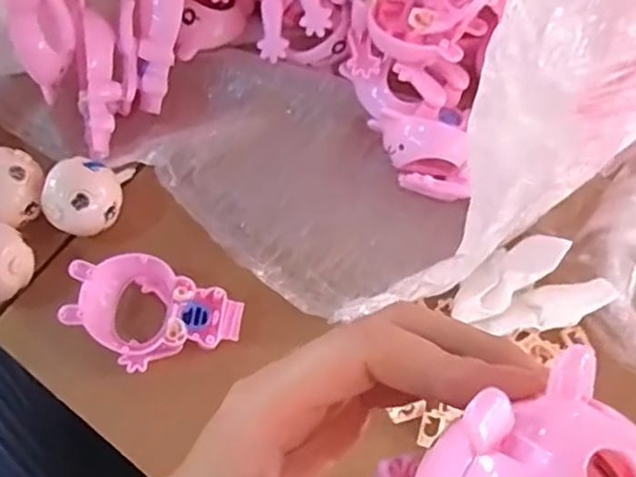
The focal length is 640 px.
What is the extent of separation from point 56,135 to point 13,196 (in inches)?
2.58

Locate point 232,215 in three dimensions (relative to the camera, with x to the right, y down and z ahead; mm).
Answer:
(-58, -14, 430)

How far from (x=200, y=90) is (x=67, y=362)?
0.212 meters

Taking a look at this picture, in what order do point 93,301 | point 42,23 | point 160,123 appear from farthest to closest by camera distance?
point 160,123 > point 42,23 > point 93,301

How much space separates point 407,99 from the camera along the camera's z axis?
439 mm

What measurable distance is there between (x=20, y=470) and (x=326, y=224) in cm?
29.5

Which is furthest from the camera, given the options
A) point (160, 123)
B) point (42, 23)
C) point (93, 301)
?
point (160, 123)

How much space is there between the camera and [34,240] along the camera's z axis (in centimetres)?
40.4

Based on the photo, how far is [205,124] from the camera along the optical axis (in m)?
0.452

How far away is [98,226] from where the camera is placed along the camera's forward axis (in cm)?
39.5

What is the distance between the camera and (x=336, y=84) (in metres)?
0.464

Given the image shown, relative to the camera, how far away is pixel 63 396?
37.9 cm

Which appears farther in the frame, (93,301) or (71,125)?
(71,125)

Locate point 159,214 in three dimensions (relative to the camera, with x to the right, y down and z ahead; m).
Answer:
(-0.107, -0.016, 0.424)

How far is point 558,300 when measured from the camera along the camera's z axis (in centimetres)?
39.0

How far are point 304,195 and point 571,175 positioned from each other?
158 millimetres

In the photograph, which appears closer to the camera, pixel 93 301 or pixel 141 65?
pixel 93 301

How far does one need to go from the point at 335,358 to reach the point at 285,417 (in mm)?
23

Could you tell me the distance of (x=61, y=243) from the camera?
414 mm

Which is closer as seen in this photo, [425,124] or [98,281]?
[98,281]

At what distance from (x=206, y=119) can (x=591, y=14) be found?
0.281 m

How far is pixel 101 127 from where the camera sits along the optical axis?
1.370 ft

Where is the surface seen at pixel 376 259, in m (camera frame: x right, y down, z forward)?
(0.036, 0.015, 0.424)
